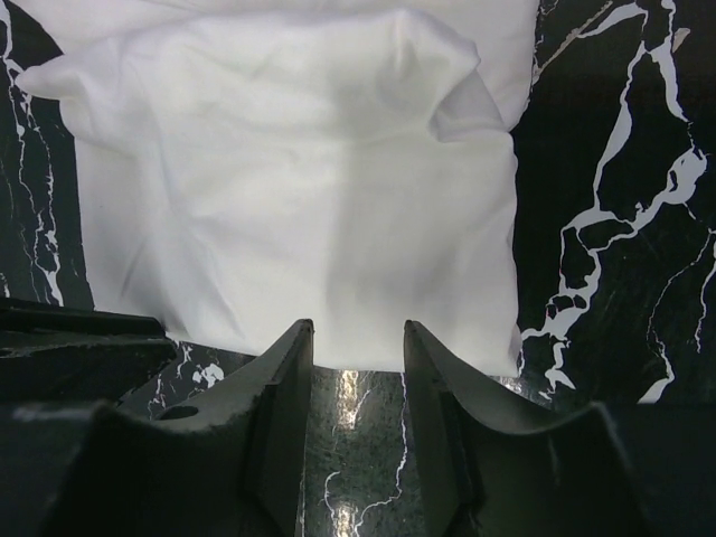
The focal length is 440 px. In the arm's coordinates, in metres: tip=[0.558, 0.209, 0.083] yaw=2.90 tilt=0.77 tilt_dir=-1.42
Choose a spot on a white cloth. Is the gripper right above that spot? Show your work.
White cloth: pixel (294, 167)
Going straight down, the gripper lands at: (384, 309)
Gap right in the image ≈ -0.033 m
Gap up in the image ≈ 0.056 m
Image right, in the arm's axes = (cos(yaw), sin(yaw)) = (cos(2.90), sin(2.90)) = (-0.971, 0.239)
Image up, in the arm's axes = (-sin(yaw), cos(yaw)) = (-0.239, -0.971)
Move = gap right × image right + gap up × image up = -0.033 × (-0.971, 0.239) + 0.056 × (-0.239, -0.971) = (0.019, -0.062) m
Goal = tip + move = (0.558, 0.209) + (0.019, -0.062) = (0.577, 0.147) m
Length of the move = √(0.019² + (-0.062)²) = 0.065 m
Lined up (within 0.02 m)? 0.065 ≥ 0.02, so no
